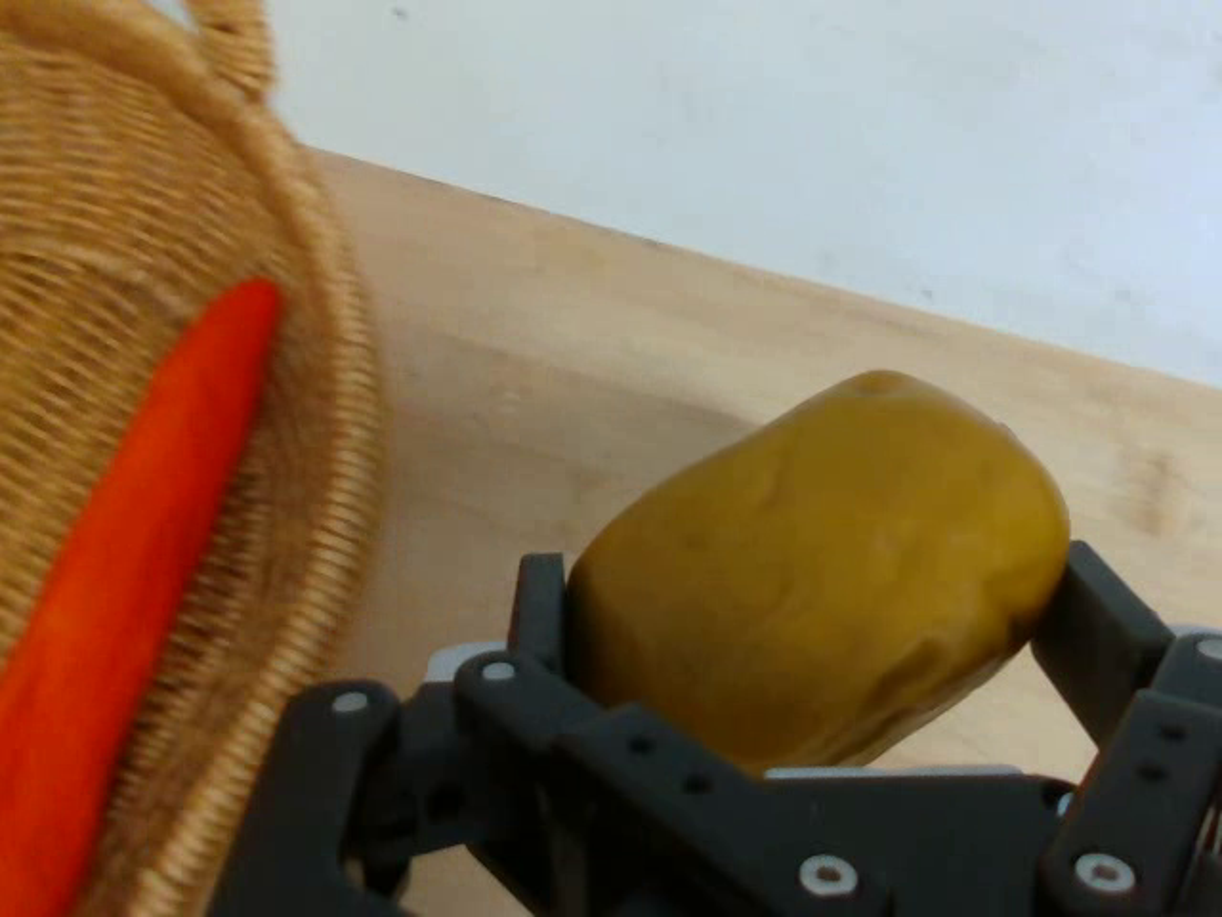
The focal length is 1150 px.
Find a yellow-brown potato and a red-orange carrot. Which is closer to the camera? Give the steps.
Yellow-brown potato: at (821, 562), depth ≈ 15.8 cm
Red-orange carrot: at (134, 575), depth ≈ 26.5 cm
Compare the depths: 15.8 < 26.5
Closer to the camera: yellow-brown potato
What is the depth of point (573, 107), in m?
0.33
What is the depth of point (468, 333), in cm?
31.5
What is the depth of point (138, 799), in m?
0.27
